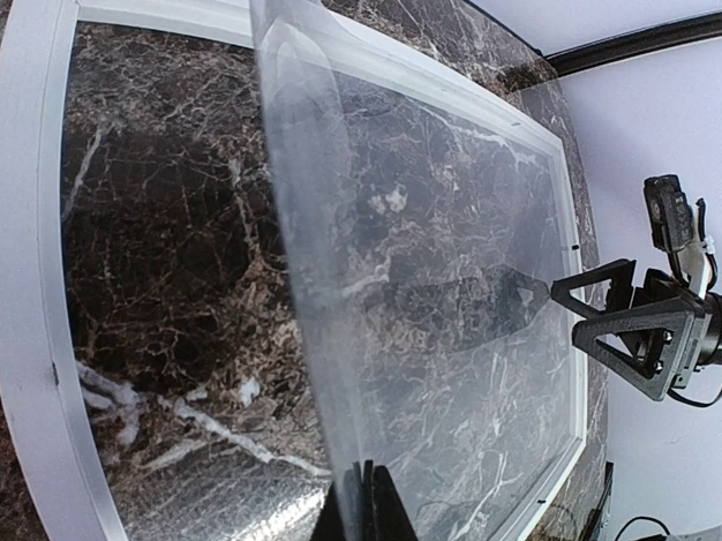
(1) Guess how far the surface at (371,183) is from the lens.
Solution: 6.7 inches
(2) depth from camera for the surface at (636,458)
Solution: 21.5 inches
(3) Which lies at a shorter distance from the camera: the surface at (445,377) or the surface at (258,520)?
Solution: the surface at (258,520)
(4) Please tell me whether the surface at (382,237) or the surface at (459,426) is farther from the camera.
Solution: the surface at (459,426)
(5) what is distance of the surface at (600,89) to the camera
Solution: 19.5 inches
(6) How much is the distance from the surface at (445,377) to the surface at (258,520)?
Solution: 4.7 inches
